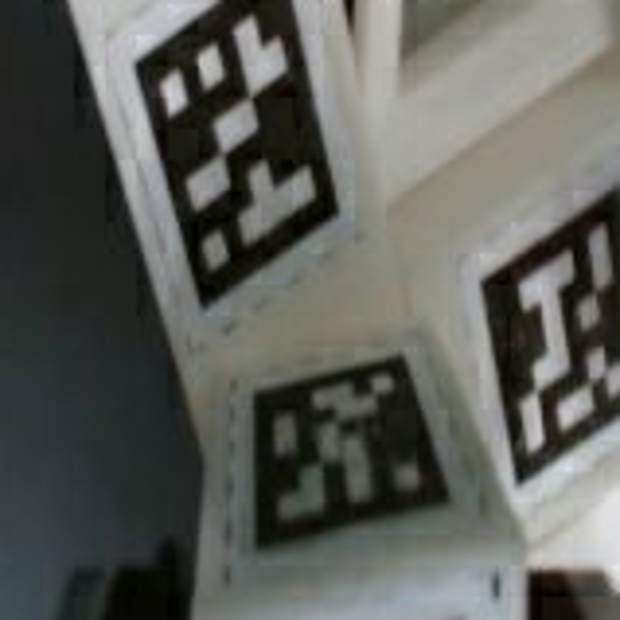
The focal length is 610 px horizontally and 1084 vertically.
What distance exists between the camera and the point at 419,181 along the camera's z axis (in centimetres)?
9.1

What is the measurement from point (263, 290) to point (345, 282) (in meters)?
0.01

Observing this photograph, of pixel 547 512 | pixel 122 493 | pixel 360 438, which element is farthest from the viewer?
pixel 122 493

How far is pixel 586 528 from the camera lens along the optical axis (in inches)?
7.21

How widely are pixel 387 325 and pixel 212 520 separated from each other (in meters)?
0.03

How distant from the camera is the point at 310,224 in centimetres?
8.2

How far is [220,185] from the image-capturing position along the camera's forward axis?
80mm

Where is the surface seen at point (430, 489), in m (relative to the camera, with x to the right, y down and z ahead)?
(0.012, 0.010, 0.064)

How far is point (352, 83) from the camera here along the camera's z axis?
7.9cm

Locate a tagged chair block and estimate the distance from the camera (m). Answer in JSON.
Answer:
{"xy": [345, 434], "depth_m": 0.071}

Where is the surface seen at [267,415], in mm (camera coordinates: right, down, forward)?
(-5, 7, 76)

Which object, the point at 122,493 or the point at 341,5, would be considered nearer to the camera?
the point at 341,5

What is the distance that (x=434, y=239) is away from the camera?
0.282ft

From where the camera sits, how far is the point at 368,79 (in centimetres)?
8.8

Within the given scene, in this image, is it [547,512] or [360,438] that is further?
[547,512]

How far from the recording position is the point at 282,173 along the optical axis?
81mm

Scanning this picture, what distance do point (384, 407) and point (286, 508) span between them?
15mm

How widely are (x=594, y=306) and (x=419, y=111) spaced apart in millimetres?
29
